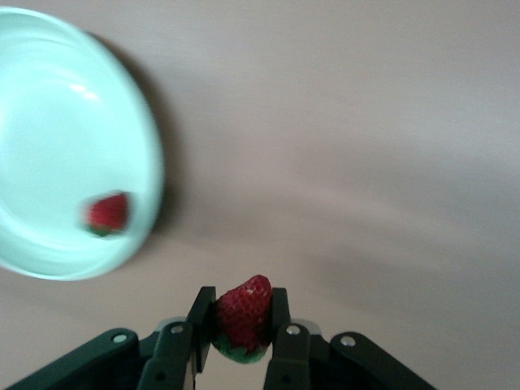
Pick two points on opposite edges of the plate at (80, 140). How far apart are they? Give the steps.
Real size ≈ 18.2 cm
Edge pixels: (81, 32), (81, 278)
Size in the image = 278 − 32 = 246 px
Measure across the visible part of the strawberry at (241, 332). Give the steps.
Real size ≈ 3.4 cm
Edge pixels: (241, 362), (243, 283)
Size in the image = √((243 − 241)² + (362 − 283)²) = 79 px
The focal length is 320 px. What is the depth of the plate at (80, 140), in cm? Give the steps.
Depth = focal length × real size ÷ size in the image = 320 × 18.2 ÷ 246 = 23.7 cm
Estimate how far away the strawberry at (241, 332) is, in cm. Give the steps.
Depth = focal length × real size ÷ size in the image = 320 × 3.4 ÷ 79 = 13.8 cm
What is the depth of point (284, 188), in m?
0.24
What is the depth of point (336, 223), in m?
0.24
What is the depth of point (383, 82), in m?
0.21
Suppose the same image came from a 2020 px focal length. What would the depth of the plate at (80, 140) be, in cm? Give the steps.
Depth = focal length × real size ÷ size in the image = 2020 × 18.2 ÷ 246 = 149.4 cm
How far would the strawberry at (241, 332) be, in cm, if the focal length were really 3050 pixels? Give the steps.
Depth = focal length × real size ÷ size in the image = 3050 × 3.4 ÷ 79 = 131.3 cm
